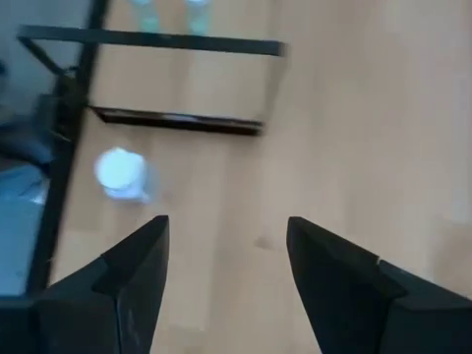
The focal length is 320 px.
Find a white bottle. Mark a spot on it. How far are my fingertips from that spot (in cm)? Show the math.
Where the fingertips would meet: pixel (229, 227), depth ≈ 10.9 cm
White bottle: pixel (120, 172), depth ≈ 30.7 cm
Ahead = object depth - fingertip depth = 30.7 - 10.9 = 19.8 cm
Right of the fingertips ≈ -8.6 cm
Down from the fingertips ≈ -2.0 cm
Straight-line distance = √(ahead² + right² + down²) = √(19.8² + (-8.6)² + (-2.0)²) = 21.7 cm
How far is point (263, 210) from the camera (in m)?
0.37
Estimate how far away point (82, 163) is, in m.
0.40
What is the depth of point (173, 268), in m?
0.37
